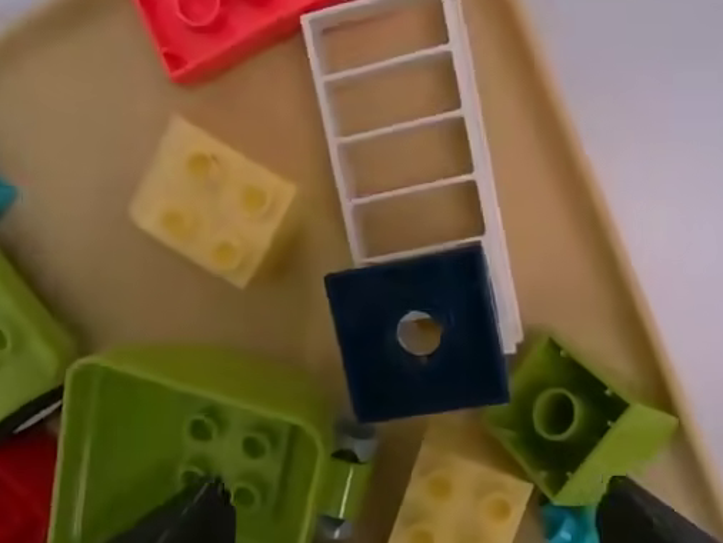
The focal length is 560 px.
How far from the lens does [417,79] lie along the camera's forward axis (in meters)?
0.154

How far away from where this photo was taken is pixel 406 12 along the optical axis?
152 mm

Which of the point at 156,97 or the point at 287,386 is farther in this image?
the point at 156,97

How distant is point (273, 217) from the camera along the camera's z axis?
154 millimetres

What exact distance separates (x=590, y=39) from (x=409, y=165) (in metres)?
0.058

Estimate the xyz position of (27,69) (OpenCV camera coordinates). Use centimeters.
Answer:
(-10.2, -6.2, 18.4)

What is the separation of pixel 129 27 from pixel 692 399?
0.645ft

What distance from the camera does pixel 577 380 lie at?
139mm

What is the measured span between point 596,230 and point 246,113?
106mm

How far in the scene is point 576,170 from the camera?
148 millimetres

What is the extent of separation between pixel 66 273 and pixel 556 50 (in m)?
0.166

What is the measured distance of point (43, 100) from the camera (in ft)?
0.606

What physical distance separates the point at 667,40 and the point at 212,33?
12.3 cm

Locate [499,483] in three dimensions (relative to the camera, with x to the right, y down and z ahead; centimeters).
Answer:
(3.7, 5.7, 14.4)

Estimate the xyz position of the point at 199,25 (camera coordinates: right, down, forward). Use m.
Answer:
(-0.044, -0.067, 0.161)

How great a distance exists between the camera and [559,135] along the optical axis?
0.486 ft

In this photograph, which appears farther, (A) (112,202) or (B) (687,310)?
(A) (112,202)

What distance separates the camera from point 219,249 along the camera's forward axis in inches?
6.19

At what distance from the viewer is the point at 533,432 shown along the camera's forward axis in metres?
0.144

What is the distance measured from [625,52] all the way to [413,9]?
0.187ft
